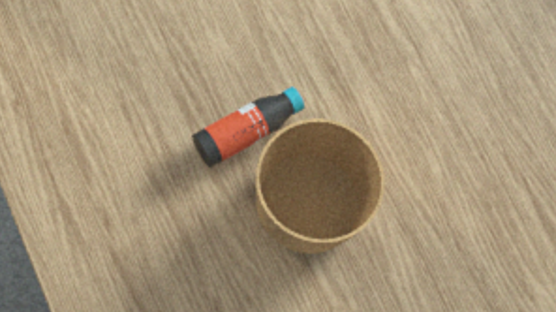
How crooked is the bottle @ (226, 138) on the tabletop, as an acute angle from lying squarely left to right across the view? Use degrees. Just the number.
32

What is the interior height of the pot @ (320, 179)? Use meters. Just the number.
0.093

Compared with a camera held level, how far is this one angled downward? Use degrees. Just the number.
72

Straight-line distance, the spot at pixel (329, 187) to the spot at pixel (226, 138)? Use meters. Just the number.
0.135

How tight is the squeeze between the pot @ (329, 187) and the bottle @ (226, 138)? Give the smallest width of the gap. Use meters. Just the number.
0.024

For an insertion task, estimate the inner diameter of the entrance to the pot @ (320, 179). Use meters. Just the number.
0.129

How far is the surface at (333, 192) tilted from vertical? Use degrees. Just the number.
90

